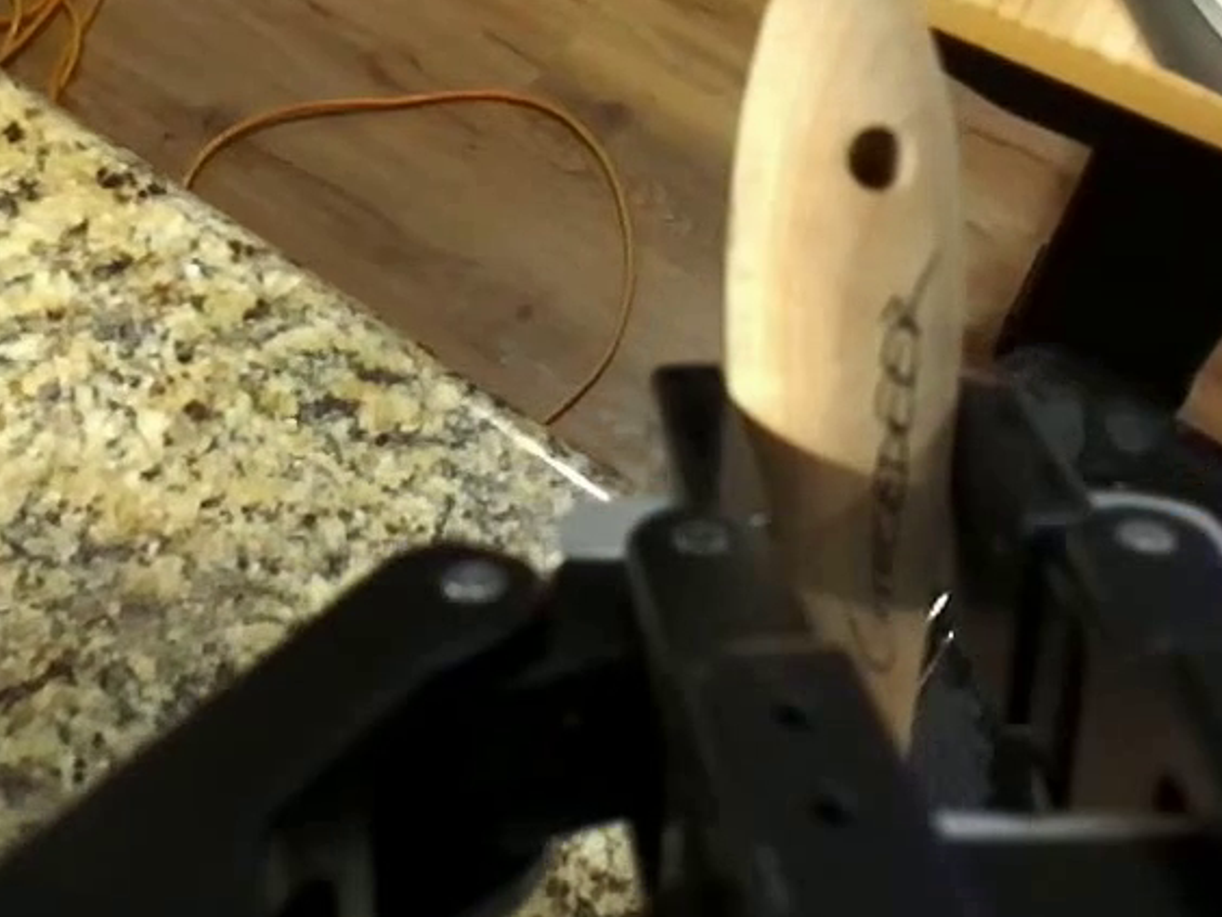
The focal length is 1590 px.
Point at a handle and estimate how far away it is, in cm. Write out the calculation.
Pixel: (839, 365)
Endpoints: (726, 343), (958, 343)
Apparent size = 958 − 726 = 232 px
Real size ≈ 2.2 cm
Depth = focal length × real size ÷ apparent size = 1590 × 2.2 ÷ 232 = 15.1 cm
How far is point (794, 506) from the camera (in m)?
0.15
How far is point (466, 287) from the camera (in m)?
1.44
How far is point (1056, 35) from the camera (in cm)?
45.4
